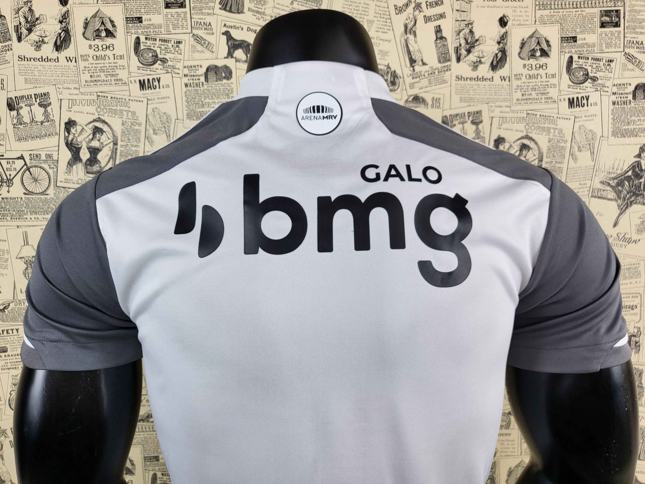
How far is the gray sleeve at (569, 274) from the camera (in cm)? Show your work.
Endpoints: (556, 178), (524, 369)
Real size ~ 19.9 cm
Size in the image = sqrt((556 - 524)**2 + (369 - 178)**2) = 194 px
Focal length ~ 480 px
Depth = focal length * real size / size in the image = 480 * 19.9 / 194 = 49.2 cm
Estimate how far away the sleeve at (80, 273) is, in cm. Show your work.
Endpoints: (76, 189), (123, 365)
Real size ~ 19.0 cm
Size in the image = sqrt((123 - 76)**2 + (365 - 189)**2) = 182 px
Depth = focal length * real size / size in the image = 480 * 19.0 / 182 = 50.1 cm
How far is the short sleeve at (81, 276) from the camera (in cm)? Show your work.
Endpoints: (70, 193), (117, 366)
Real size ~ 18.7 cm
Size in the image = sqrt((117 - 70)**2 + (366 - 193)**2) = 179 px
Depth = focal length * real size / size in the image = 480 * 18.7 / 179 = 50.1 cm
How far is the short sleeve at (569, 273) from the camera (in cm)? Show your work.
Endpoints: (559, 180), (526, 369)
Real size ~ 19.7 cm
Size in the image = sqrt((559 - 526)**2 + (369 - 180)**2) = 192 px
Depth = focal length * real size / size in the image = 480 * 19.7 / 192 = 49.2 cm
